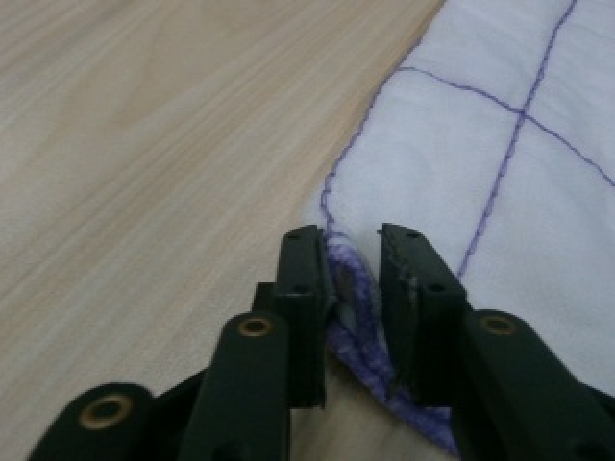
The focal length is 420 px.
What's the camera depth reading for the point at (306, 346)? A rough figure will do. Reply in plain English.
Its depth is about 72 millimeters.
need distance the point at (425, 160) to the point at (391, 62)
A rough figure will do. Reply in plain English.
47 millimeters or so.
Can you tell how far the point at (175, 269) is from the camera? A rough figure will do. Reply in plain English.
Somewhere near 116 millimeters.
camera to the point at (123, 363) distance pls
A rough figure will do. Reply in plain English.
That's 104 millimeters.
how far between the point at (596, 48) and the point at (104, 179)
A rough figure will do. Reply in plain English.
I get 191 millimeters.
